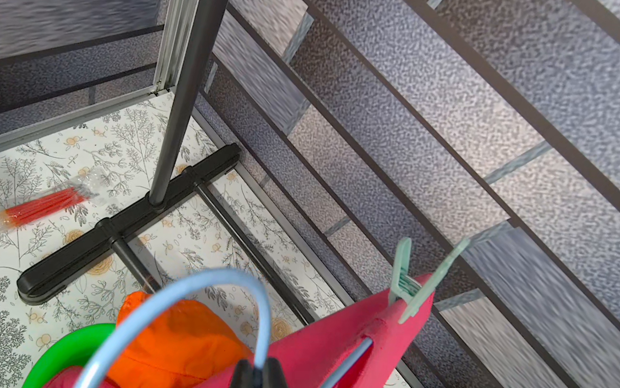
Is the spot at (383, 167) at less than 100 cm from the camera?
1: Yes 2: No
Answer: 1
The spot at (84, 343) vs the spot at (240, 60): is the first one farther from the camera?
1: Yes 2: No
Answer: 2
between the spot at (472, 97) and the spot at (151, 75) which is further from camera
1: the spot at (151, 75) 2: the spot at (472, 97)
Answer: 1
At what distance from the camera does the spot at (393, 217) appear?
1: 53.3 cm 2: 22.3 cm 3: 14.4 cm 4: 34.5 cm
Answer: 1
Please report the distance between the lens and the spot at (510, 283).
1: 23.4 cm 2: 48.6 cm
Answer: 2
Any idea how far the spot at (240, 60) is from the spot at (151, 75)?
1: 5.8 cm 2: 11.6 cm 3: 23.1 cm 4: 2.9 cm
Answer: 3
